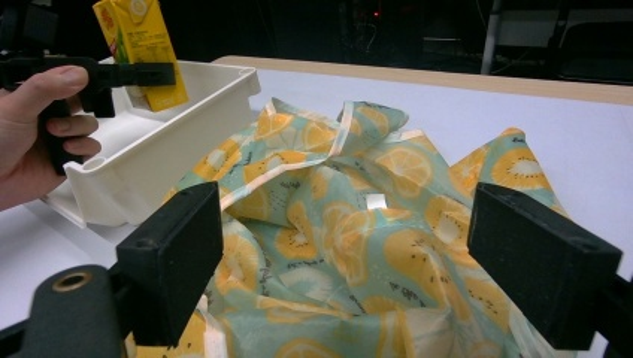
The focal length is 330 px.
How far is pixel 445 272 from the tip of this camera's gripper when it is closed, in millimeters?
49

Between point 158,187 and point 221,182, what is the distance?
0.087 meters

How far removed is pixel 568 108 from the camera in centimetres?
33.8

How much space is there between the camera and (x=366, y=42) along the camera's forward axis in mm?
2021

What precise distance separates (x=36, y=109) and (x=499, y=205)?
0.335 meters

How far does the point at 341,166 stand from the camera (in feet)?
0.762

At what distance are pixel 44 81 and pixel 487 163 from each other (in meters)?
0.345

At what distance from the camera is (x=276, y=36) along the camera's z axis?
5.364 ft

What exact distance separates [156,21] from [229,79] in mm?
89

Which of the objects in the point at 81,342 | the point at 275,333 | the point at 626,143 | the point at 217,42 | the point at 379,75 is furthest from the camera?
the point at 217,42

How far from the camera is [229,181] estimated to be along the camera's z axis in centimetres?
23.2

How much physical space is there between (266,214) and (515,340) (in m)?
0.170

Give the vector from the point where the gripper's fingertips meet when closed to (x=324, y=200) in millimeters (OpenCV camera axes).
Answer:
(-4, 7, 82)

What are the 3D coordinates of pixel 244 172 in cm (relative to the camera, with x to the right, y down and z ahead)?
(-5.2, -0.4, 23.4)

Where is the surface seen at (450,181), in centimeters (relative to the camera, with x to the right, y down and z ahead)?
(9.0, 0.2, 21.8)

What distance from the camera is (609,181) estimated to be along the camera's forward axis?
0.833ft

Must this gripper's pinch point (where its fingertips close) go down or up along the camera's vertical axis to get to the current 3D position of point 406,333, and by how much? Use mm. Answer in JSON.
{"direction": "down", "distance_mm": 44}

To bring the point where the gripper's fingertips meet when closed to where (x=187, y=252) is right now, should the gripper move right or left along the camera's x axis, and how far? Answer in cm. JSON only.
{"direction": "left", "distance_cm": 3.8}

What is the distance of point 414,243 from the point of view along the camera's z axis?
5.21 inches

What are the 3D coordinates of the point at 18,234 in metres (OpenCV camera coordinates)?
(-0.292, 0.056, 0.317)

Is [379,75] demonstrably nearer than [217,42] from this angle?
Yes

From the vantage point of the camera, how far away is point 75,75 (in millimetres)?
259

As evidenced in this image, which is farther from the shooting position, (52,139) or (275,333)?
(52,139)

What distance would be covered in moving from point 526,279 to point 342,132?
16.8 centimetres

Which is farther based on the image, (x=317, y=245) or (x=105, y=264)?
(x=105, y=264)

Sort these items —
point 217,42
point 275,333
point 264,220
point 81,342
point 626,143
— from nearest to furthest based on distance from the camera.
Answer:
point 81,342 → point 275,333 → point 264,220 → point 626,143 → point 217,42

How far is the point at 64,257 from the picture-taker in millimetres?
282
